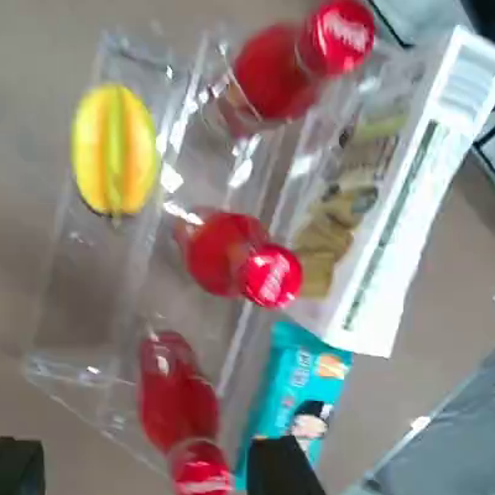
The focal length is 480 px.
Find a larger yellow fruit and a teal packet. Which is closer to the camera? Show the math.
Larger yellow fruit: at (114, 131), depth ≈ 37.5 cm
Teal packet: at (306, 371), depth ≈ 30.2 cm
Comparison: 30.2 < 37.5
Closer to the camera: teal packet
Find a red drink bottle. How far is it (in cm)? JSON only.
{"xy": [281, 68], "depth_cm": 23.6}
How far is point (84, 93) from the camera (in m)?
0.42
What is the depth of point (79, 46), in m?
0.41
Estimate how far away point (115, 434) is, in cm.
49.3
